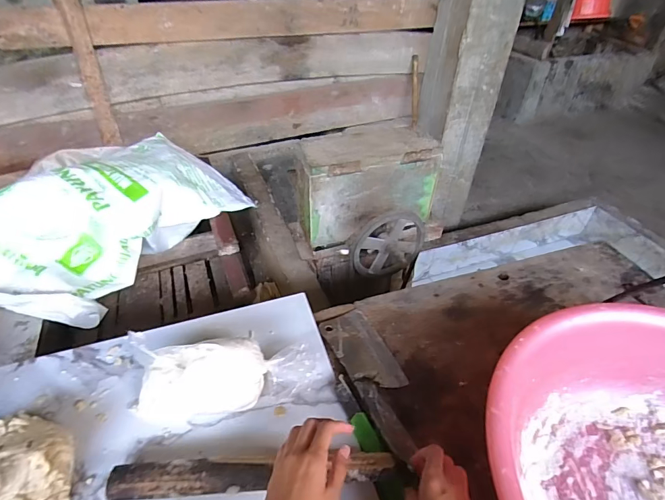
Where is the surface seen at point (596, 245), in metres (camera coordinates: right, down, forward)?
(0.514, -0.008, 0.751)

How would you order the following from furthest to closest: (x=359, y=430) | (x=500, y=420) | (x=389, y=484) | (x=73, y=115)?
(x=73, y=115) > (x=359, y=430) > (x=389, y=484) > (x=500, y=420)

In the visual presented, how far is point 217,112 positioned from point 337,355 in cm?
122.9

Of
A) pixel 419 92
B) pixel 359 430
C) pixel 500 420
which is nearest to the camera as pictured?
pixel 500 420

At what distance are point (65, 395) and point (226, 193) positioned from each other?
709 millimetres

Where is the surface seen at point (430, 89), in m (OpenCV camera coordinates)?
(0.440, -0.719, 1.728)

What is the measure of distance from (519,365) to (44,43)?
148.9cm

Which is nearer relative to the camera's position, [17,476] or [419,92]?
[17,476]

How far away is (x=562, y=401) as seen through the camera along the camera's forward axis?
50.6 cm

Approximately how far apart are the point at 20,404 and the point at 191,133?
117.9 centimetres

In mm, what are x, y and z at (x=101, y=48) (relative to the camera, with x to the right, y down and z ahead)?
(-728, -634, 1220)

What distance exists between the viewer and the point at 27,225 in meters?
0.90

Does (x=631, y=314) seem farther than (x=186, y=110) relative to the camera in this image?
No

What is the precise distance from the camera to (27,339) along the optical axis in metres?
0.84

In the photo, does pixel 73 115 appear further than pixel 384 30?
No

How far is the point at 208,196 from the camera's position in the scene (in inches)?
42.05

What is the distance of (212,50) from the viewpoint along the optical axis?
1.35 m

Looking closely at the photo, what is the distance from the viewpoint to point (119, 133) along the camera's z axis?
4.486 feet

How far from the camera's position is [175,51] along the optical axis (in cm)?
130.8

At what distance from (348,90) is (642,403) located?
59.01 inches

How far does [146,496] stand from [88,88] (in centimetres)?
129.9

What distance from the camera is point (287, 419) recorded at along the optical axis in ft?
1.60

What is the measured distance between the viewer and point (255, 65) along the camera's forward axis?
1446mm
